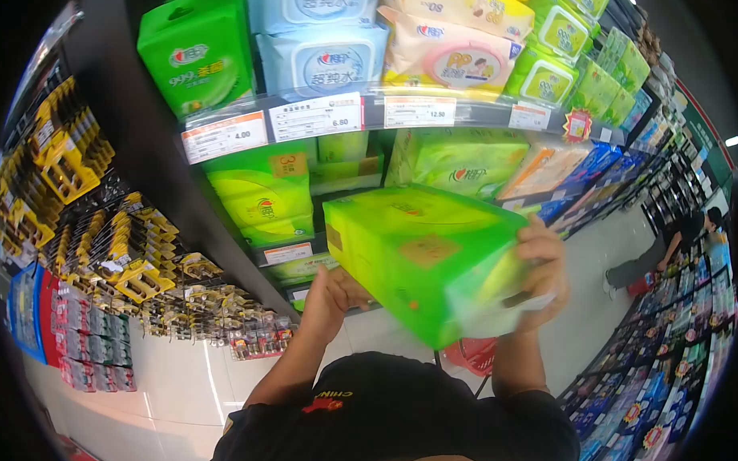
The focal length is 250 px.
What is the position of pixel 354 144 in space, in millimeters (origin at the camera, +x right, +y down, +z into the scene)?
(-27, -155, 428)

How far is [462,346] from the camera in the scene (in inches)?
43.00

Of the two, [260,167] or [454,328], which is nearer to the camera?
[454,328]

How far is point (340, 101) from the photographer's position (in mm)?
226

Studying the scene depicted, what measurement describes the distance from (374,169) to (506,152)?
10.71 inches

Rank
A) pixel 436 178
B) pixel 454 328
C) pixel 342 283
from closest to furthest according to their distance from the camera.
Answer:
pixel 454 328 < pixel 342 283 < pixel 436 178

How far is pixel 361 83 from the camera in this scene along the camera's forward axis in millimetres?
223

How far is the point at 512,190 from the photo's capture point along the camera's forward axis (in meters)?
0.53

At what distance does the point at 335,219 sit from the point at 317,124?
132 millimetres

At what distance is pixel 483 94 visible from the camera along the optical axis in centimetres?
26.4

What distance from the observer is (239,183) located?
293 millimetres

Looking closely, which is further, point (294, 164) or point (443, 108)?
point (294, 164)

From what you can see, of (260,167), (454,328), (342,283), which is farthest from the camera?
(342,283)

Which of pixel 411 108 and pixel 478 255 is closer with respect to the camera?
pixel 478 255

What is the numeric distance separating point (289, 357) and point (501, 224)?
343 mm

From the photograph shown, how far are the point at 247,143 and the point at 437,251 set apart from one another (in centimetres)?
21.1

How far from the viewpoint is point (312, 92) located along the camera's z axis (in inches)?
8.58

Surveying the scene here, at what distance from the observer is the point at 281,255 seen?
465 millimetres

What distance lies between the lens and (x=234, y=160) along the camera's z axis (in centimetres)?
24.6

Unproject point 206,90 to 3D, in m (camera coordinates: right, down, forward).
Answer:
(-0.145, -0.124, 0.159)

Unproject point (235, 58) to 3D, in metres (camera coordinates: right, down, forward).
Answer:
(-0.108, -0.138, 0.142)

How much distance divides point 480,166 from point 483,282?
1.043 ft

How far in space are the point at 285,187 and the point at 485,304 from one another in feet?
0.94
